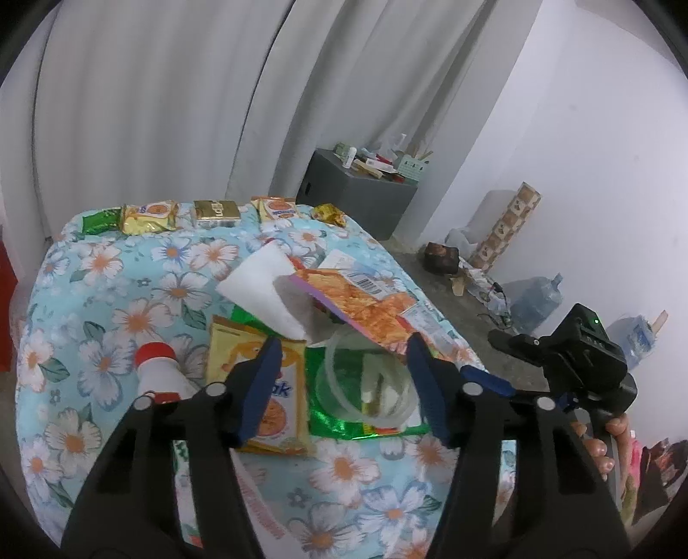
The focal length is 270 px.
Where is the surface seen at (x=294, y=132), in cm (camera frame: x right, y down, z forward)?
(-21.8, -60.3, 100.2)

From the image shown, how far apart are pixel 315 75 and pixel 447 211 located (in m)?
1.133

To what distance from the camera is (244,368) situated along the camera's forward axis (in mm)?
86

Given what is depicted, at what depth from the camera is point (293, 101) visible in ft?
2.773

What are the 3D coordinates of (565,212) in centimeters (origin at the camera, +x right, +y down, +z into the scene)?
(145.5, -40.4, 127.2)

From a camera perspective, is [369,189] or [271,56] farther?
[369,189]

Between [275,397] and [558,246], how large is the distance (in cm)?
189.7

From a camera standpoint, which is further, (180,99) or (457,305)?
(457,305)

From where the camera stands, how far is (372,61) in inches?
37.29

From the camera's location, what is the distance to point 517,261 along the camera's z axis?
5.180 ft

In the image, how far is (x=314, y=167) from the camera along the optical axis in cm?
121.8

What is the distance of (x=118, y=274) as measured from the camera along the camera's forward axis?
219mm

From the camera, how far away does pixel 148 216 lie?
0.958 ft

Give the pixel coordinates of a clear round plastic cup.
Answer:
[366, 387]

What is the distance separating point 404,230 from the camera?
164.4 cm

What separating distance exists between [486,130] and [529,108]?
518 millimetres

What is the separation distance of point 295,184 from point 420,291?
94.9 cm

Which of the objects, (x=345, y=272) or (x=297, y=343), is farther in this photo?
(x=345, y=272)
